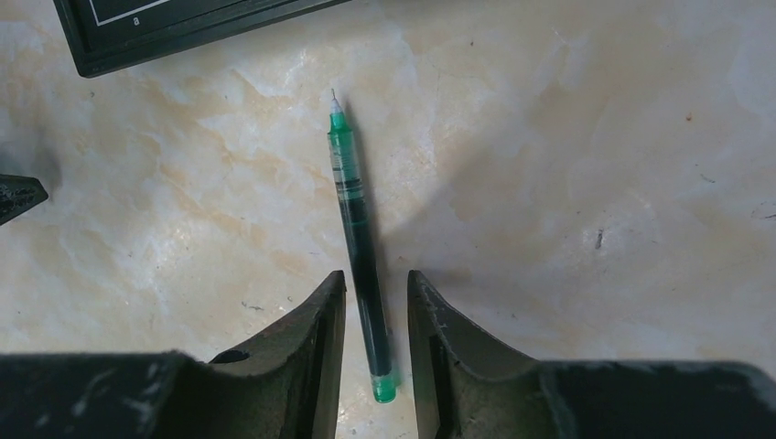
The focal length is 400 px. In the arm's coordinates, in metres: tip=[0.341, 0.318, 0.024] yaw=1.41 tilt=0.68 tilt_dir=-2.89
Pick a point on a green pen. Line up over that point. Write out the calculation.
Green pen: at (354, 212)
Where the gripper would land: (380, 273)
Offset right in the picture ≈ -0.009 m
Offset up in the picture ≈ 0.024 m
Picture right, in the arm's axes = (cos(yaw), sin(yaw)) = (cos(1.41), sin(1.41)) = (0.160, 0.987)
Picture up, in the arm's axes = (-sin(yaw), cos(yaw)) = (-0.987, 0.160)
Move = offset right × picture right + offset up × picture up = -0.009 × (0.160, 0.987) + 0.024 × (-0.987, 0.160) = (-0.025, -0.005) m
New position = tip + move = (0.341, 0.318) + (-0.025, -0.005) = (0.316, 0.313) m
Length of the move = √((-0.025)² + (-0.005)²) = 0.025 m
Already lined up (within 0.02 m)? 0.025 ≥ 0.02, so no
